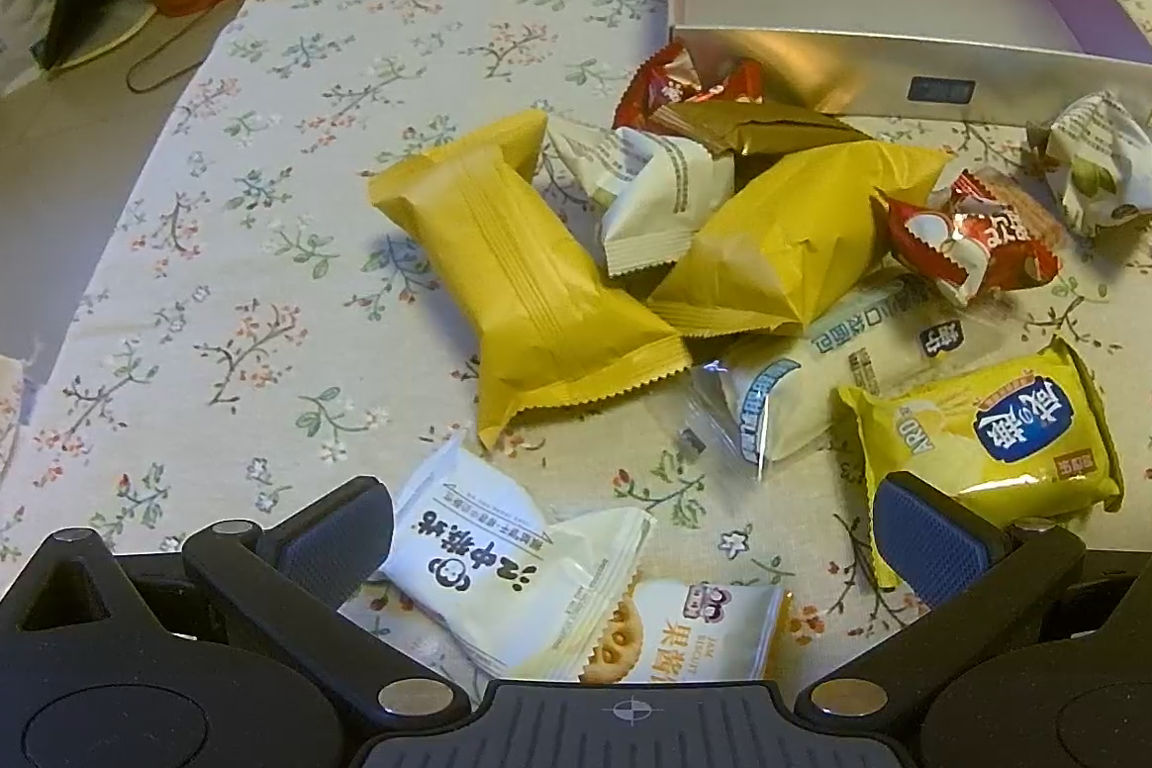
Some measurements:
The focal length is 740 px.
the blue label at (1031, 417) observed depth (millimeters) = 198
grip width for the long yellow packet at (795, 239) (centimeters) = 4.9
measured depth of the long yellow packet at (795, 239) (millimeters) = 219
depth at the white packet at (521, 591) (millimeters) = 190
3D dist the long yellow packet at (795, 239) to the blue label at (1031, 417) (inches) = 3.6
